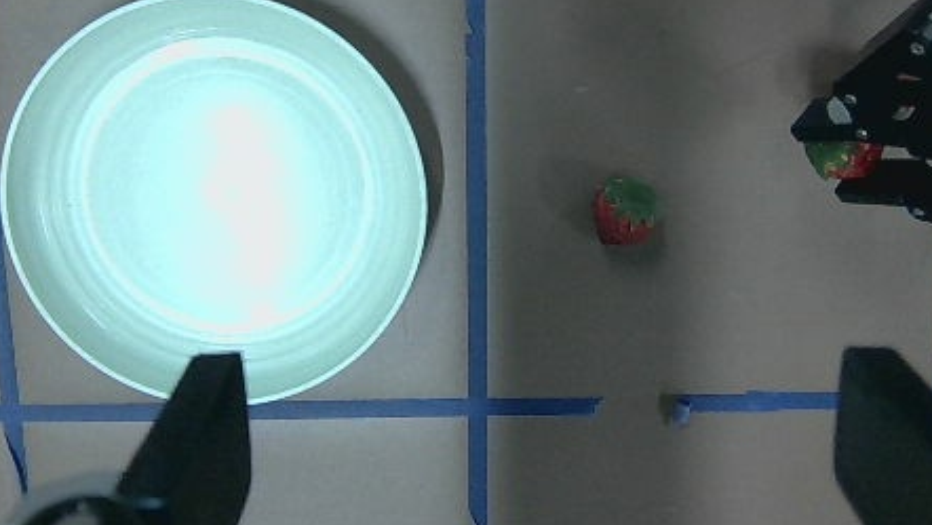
Query: How much more must the gripper move forward for its fingers to be level with the plate near (x=211, y=186)?
Result: 12.1 inches along the approach axis.
Query: Estimate the left/right move needed to align the gripper with the plate near (x=211, y=186).
Result: Roughly 5.6 inches to the left.
